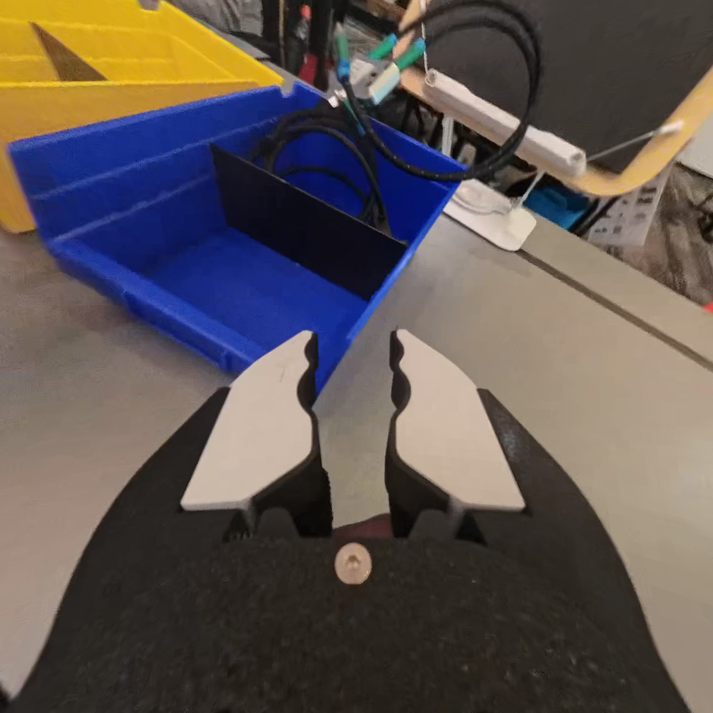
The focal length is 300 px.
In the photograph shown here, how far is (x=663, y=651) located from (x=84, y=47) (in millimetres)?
745

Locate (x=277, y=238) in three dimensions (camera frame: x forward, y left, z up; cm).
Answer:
(30.0, 8.0, 11.9)

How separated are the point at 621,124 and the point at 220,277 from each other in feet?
1.42

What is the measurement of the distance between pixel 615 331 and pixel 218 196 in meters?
0.50

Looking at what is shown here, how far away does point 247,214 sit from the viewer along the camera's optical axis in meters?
0.29

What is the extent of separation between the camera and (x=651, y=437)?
301 millimetres

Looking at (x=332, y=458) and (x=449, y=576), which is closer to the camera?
(x=449, y=576)

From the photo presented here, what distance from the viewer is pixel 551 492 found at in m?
0.06

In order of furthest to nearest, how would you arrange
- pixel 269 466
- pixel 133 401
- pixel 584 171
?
pixel 584 171
pixel 133 401
pixel 269 466

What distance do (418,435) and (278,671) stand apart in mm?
51

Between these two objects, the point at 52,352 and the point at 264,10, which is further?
the point at 264,10

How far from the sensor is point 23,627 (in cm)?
13.5

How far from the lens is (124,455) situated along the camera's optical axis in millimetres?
181

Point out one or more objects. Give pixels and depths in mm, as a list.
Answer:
- switch [380,79]: 270 mm
- grey table [521,366]: 312 mm

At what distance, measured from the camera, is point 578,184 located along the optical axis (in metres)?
0.34

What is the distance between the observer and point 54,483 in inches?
6.52

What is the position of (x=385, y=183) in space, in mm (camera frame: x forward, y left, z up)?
(333, -32, 192)

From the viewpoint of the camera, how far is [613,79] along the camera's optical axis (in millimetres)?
304
